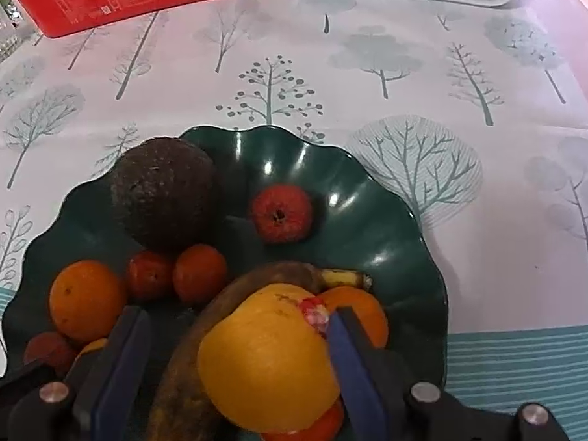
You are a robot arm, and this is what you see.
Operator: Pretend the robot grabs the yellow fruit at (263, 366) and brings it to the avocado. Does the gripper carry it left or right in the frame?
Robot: left
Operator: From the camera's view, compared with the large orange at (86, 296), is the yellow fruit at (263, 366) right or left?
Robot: right
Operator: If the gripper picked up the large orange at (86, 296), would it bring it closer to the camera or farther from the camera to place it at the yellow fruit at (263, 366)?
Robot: closer
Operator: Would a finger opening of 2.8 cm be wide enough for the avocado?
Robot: nope
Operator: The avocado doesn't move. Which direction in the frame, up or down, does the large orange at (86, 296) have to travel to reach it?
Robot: up
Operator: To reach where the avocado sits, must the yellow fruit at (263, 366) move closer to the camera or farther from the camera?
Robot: farther
